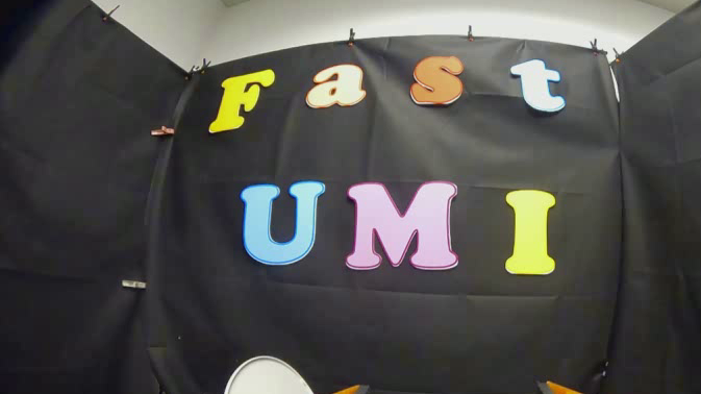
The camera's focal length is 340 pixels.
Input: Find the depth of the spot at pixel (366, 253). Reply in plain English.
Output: About 113.1 centimeters.
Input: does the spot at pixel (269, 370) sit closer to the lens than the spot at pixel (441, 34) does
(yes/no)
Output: yes
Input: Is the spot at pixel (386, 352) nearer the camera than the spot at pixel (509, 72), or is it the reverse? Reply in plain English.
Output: The spot at pixel (386, 352) is nearer.
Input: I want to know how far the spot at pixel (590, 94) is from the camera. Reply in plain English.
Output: It's about 105.8 centimeters away.
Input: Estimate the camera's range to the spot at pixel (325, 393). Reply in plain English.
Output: Its depth is about 106.2 centimeters.
